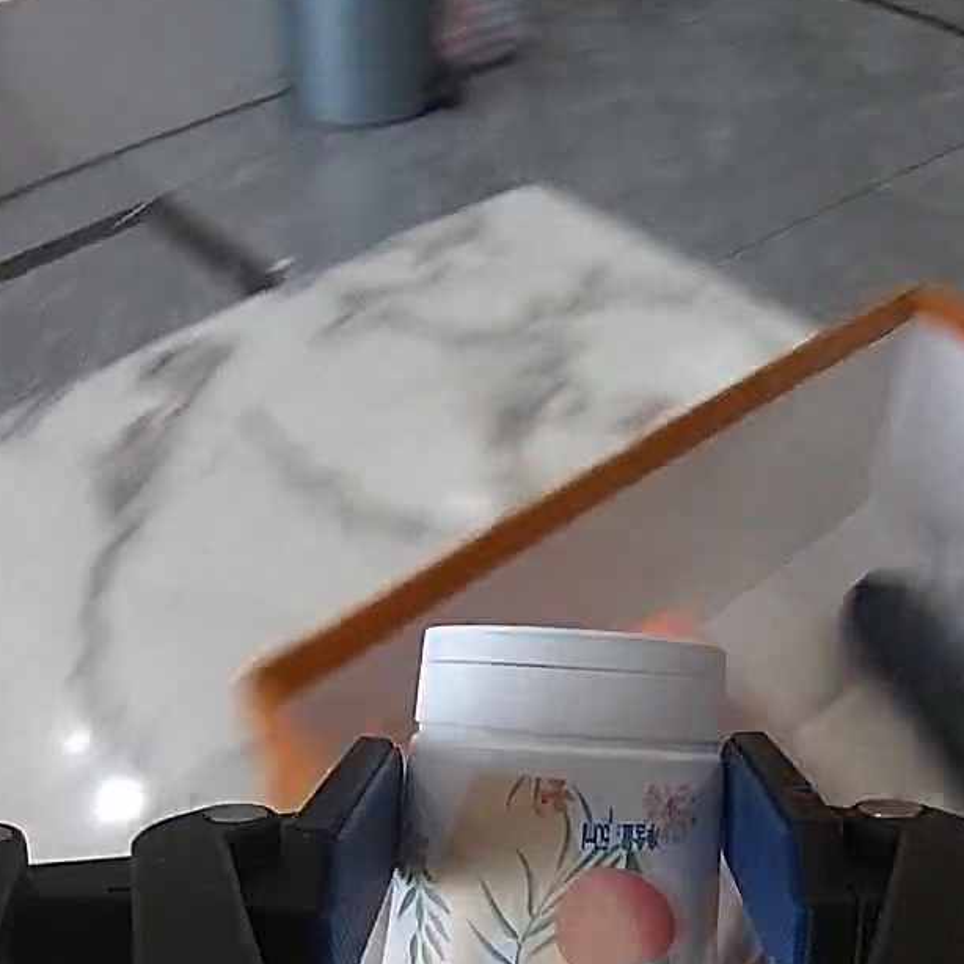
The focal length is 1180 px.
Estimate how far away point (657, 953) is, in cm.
12.8
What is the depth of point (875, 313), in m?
0.418
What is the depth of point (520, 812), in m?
0.136
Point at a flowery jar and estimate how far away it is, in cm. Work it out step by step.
Location: (550, 850)
Opposite edges: (411, 853), (719, 860)
Span in the image = √((719 - 411)² + (860 - 853)²) = 308 px
Actual span ≈ 3.7 cm
Distance = focal length · actual span / span in the image = 1180 · 3.7 / 308 = 14.2 cm
